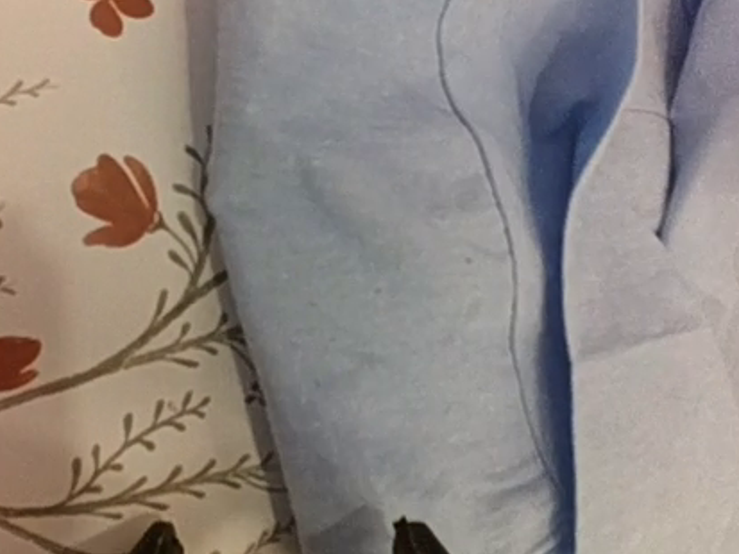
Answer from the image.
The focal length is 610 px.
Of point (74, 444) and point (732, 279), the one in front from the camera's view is point (74, 444).
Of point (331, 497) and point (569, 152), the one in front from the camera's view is point (331, 497).
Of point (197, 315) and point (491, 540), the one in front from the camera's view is point (197, 315).
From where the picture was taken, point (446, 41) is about 117 millimeters away.
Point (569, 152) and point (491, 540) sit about 91 millimeters from each other.
